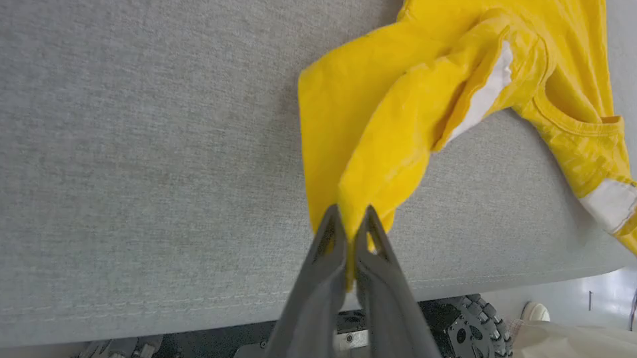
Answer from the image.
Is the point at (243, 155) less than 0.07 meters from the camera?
No
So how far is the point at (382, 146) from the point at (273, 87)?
0.067 meters
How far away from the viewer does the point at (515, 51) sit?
0.188 meters
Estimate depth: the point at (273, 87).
0.156 meters
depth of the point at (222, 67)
0.145 meters
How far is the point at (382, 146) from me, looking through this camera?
0.116 meters
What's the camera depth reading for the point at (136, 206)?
0.135 meters
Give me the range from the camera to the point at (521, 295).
0.891 meters
